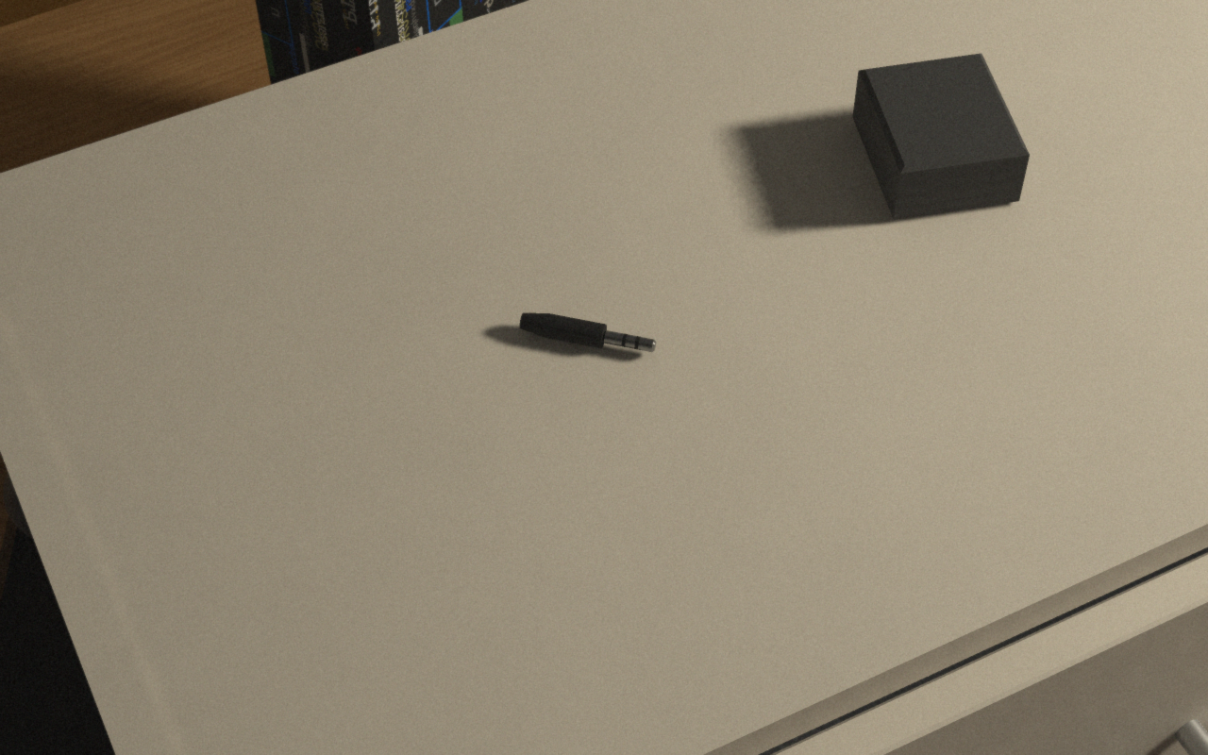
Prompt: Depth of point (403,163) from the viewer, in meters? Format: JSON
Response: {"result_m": 0.564}

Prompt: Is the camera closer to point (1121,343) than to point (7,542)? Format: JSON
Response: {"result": true}

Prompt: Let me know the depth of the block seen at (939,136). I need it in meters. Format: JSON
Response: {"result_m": 0.539}

